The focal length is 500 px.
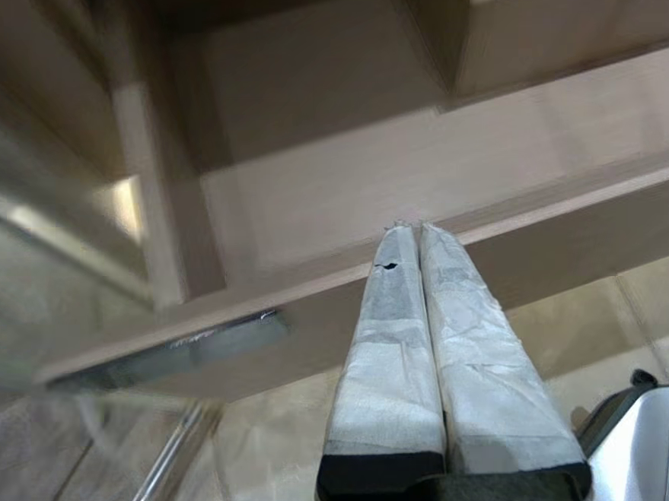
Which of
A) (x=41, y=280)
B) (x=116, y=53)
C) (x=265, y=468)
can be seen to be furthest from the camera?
(x=265, y=468)

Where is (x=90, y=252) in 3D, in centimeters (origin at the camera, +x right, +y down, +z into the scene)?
(-24.2, 0.3, 50.6)

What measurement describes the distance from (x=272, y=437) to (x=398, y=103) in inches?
17.22

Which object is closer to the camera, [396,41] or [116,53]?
[116,53]

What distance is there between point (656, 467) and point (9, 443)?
2.358 feet

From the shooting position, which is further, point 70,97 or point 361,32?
point 361,32

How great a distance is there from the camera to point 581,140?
0.456m

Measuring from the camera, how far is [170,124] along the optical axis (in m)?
0.410

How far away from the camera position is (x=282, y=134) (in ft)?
1.569

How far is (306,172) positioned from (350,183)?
4.3 centimetres

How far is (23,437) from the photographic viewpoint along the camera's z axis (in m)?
0.636

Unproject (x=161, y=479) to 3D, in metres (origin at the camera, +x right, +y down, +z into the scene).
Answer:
(-0.204, 0.274, 0.589)

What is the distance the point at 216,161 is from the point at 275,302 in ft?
0.943

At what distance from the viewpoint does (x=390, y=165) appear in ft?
1.508

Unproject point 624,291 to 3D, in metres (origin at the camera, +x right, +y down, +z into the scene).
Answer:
(0.410, 0.058, 0.654)

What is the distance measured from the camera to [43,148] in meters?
0.417

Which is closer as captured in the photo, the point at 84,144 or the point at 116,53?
the point at 116,53

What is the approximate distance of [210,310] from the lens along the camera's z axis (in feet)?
0.721

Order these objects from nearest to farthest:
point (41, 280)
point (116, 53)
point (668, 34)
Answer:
point (116, 53) < point (41, 280) < point (668, 34)

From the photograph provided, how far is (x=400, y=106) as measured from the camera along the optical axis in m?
0.480

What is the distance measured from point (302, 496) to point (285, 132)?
437mm

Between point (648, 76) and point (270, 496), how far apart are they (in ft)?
2.095

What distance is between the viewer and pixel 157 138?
357 mm
